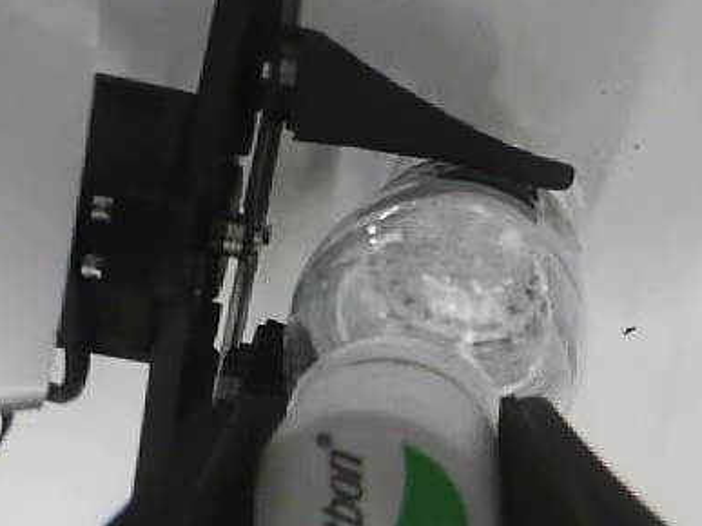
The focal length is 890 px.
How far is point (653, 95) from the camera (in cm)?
25.2
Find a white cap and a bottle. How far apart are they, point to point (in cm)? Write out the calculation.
White cap: pixel (376, 506), depth ~ 10.1 cm
Bottle: pixel (436, 307), depth ~ 15.8 cm
Difference across the image ~ 2.3 cm
Depth difference = 15.8 - 10.1 = 5.7 cm
Total distance = sqrt(difference across the image**2 + depth difference**2) = sqrt(2.3**2 + 5.7**2) = 6.1 cm
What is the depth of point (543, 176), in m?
0.204
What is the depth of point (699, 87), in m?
0.249
